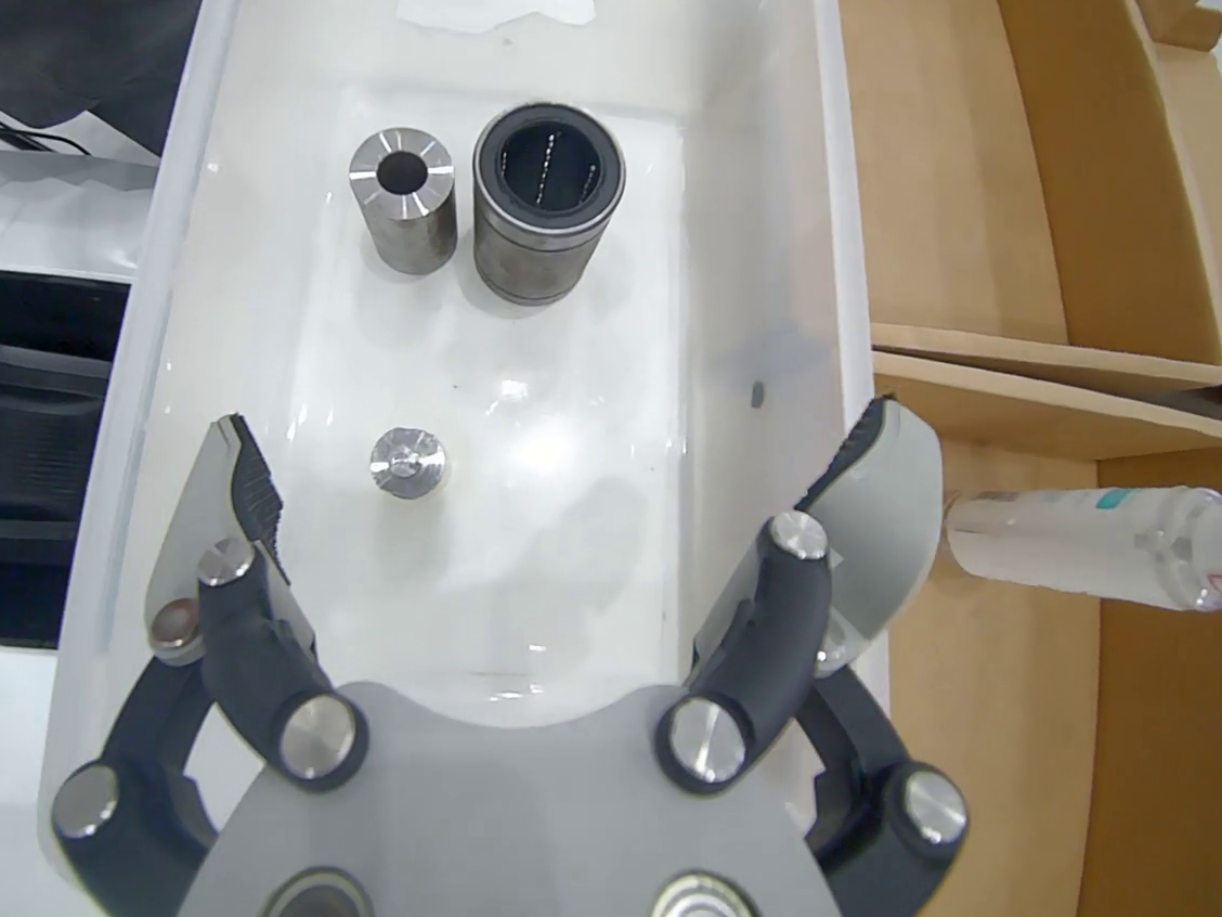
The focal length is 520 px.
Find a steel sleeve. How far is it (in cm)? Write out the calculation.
Pixel: (401, 197)
Edge pixels: (384, 130), (438, 266)
Span in the image = sqrt((438 - 384)^2 + (266 - 130)^2) = 146 px
Physical span: about 5.7 cm
Distance from the camera = focal length * physical span / span in the image = 520 * 5.7 / 146 = 20.3 cm
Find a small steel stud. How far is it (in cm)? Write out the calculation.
Pixel: (411, 463)
Edge pixels: (369, 463), (445, 463)
Span in the image = 445 - 369 = 76 px
Physical span: about 2.5 cm
Distance from the camera = focal length * physical span / span in the image = 520 * 2.5 / 76 = 17.1 cm
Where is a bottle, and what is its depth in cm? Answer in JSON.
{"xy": [1084, 553], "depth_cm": 16.9}
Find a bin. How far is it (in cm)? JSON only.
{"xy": [815, 158], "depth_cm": 16.0}
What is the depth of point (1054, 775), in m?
0.22
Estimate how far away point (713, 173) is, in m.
0.24
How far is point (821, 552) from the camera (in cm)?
8.2
